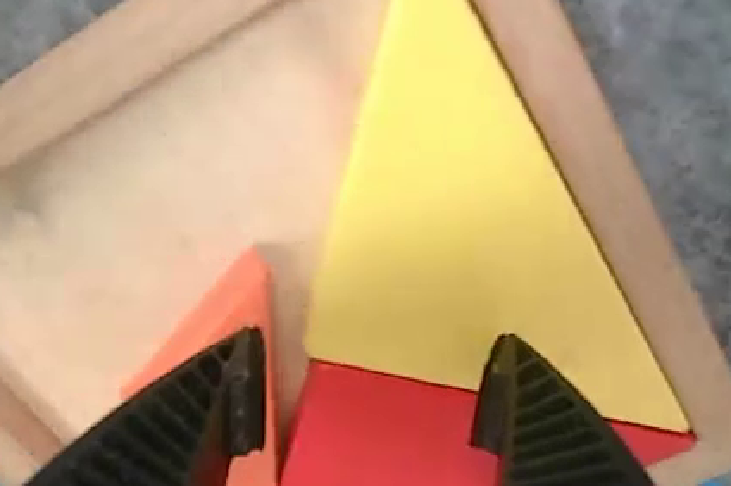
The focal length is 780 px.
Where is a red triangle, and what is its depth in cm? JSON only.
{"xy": [387, 485], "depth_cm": 14.9}
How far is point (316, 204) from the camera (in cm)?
13.1
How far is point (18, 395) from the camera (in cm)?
14.6
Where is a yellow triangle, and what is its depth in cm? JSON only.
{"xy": [459, 243], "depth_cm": 13.0}
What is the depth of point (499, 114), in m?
0.121
